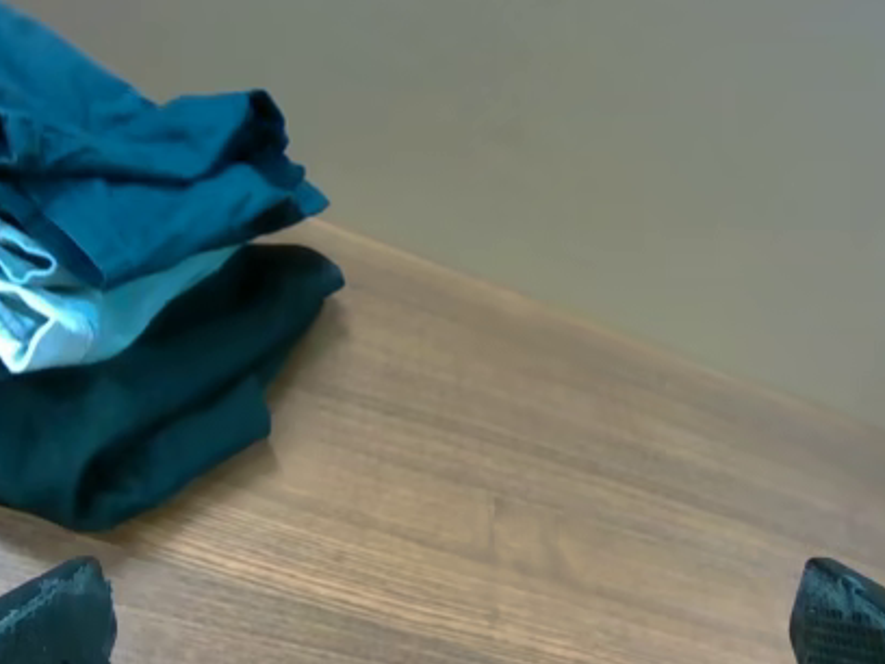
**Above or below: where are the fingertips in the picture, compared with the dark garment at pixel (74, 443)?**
Below.

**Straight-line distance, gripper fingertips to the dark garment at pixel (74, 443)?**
Approx. 210 millimetres.

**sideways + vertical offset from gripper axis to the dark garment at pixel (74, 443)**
Left 139 millimetres, down 72 millimetres.

